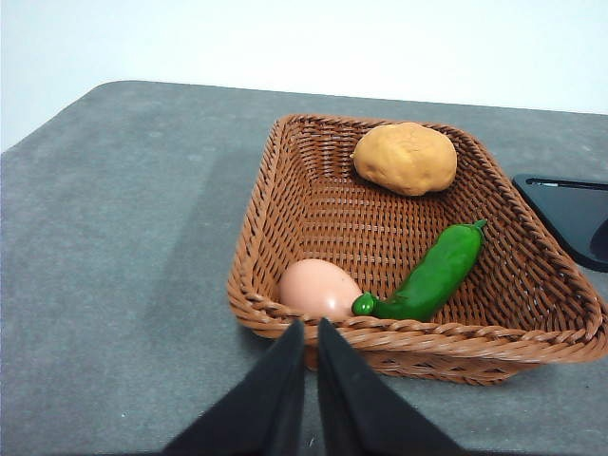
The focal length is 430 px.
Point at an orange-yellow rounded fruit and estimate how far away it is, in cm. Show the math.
Location: (408, 157)
Edge pixels: (362, 137), (453, 178)
Size in the image = sqrt((453 - 362)**2 + (178 - 137)**2) = 100 px
Actual size ~ 8.9 cm
Distance from the camera = focal length * actual size / size in the image = 430 * 8.9 / 100 = 38.3 cm
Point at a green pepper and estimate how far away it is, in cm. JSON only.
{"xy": [431, 282], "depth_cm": 27.0}
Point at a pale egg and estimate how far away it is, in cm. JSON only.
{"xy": [315, 287], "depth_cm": 24.1}
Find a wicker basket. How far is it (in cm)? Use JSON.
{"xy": [524, 311], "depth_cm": 26.1}
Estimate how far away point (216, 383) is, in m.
0.240
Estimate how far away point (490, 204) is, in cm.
33.6
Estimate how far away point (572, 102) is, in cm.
74.1
